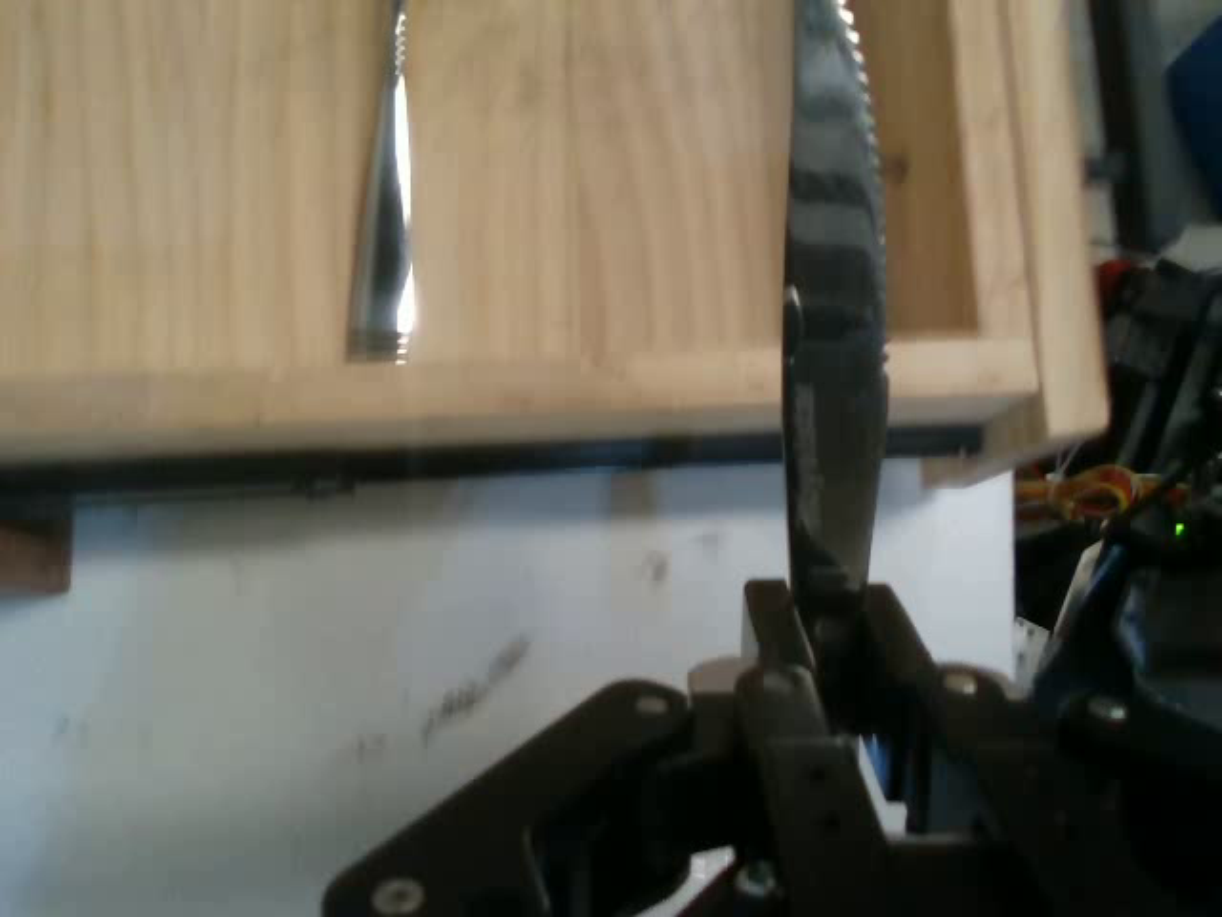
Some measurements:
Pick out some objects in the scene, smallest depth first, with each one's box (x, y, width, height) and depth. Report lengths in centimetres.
- metal utensil: [348, 0, 70, 363]; 38.4 cm
- wooden drawer: [0, 0, 1106, 464]; 40.0 cm

